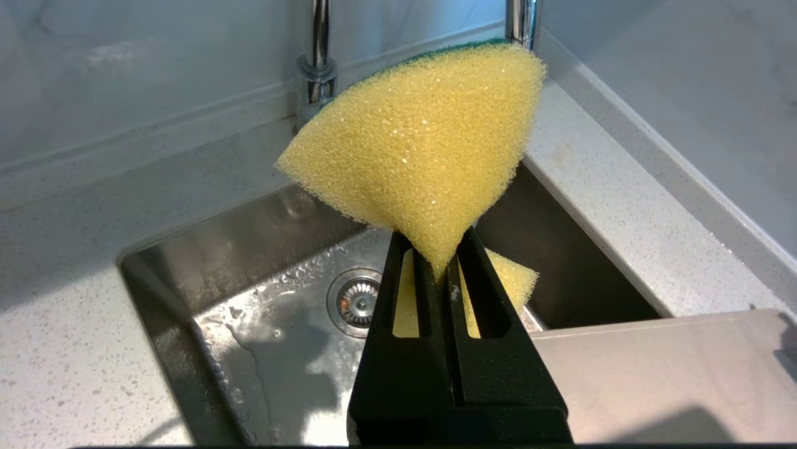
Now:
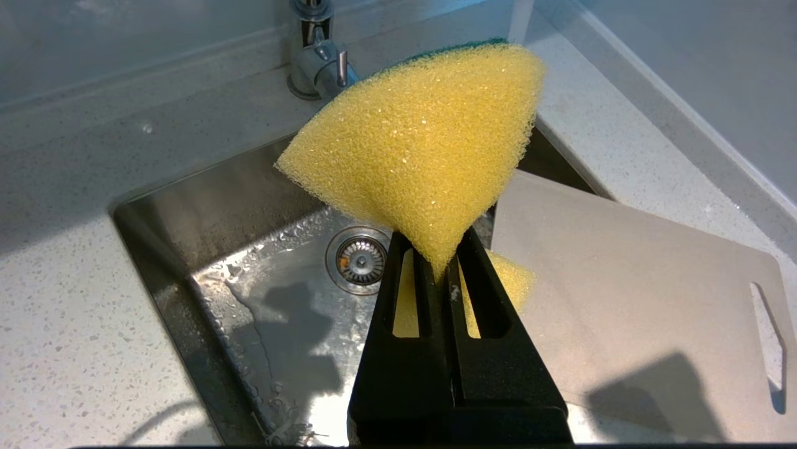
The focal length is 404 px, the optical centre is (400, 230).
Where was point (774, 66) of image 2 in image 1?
[761, 122]
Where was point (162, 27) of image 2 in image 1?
[175, 86]
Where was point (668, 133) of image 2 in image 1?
[663, 181]
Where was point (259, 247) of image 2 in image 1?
[261, 289]
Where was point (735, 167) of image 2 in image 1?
[729, 216]
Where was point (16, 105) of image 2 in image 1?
[33, 160]
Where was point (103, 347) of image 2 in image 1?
[106, 401]
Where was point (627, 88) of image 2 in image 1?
[622, 137]
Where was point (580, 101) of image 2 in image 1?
[576, 150]
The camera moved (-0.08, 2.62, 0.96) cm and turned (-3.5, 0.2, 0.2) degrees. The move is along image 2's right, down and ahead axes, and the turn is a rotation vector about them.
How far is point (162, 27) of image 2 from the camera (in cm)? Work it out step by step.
Match in image 1: (175, 86)
Lens distortion: small
With the camera's turn undone = (175, 86) rotated by (3.5, -0.2, -0.2) degrees = (167, 58)
Parallax in y = 58 − 27 = 31 px
Pixels from centre = 58 − 230 = -172 px
Depth = (focal length × move down − pixels from centre × move ahead) ÷ parallax = (404 × 2.62 − (-172) × 0.96) ÷ 31 = (1058.48 − (-165.12)) ÷ 31 = 1223.6 ÷ 31 = 39.5 cm
